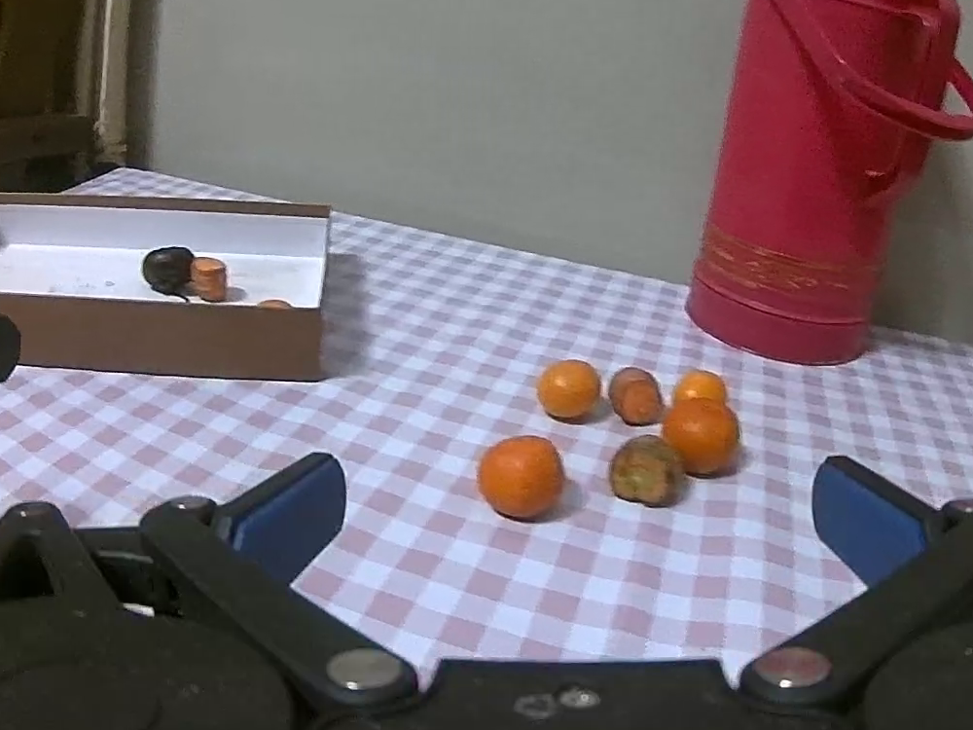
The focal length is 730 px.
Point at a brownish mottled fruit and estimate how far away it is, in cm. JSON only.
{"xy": [644, 470], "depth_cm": 33.6}
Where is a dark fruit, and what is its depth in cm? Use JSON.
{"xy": [168, 268], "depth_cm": 45.3}
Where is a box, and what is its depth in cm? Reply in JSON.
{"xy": [54, 264], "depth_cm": 46.6}
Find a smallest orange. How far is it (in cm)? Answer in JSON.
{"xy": [698, 383], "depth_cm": 41.8}
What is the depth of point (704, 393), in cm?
41.2
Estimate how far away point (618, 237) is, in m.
0.692
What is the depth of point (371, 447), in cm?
35.1
